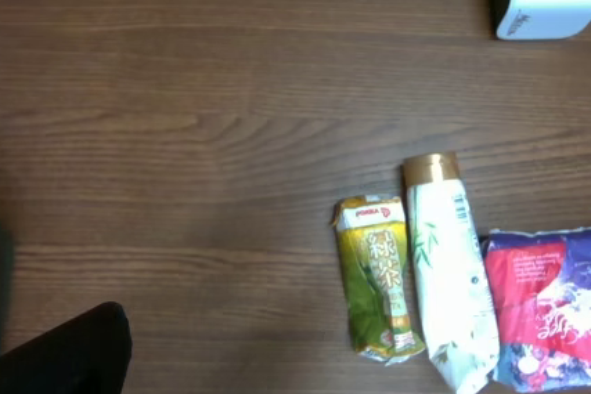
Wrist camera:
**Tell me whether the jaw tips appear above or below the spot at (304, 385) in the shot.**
The jaw tips appear above the spot at (304, 385) in the shot.

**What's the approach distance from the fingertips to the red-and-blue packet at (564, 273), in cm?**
21.7 cm ahead.

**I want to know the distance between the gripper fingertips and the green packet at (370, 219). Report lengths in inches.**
Around 10.9 in, I'd say.

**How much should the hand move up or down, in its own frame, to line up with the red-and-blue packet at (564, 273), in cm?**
Move the gripper 16.1 cm down.

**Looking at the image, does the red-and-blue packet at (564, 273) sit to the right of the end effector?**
yes

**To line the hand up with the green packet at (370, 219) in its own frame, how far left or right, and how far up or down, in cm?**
Move 1.0 cm right and 12.8 cm down.

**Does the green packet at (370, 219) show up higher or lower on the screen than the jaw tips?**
The green packet at (370, 219) is higher in the image.

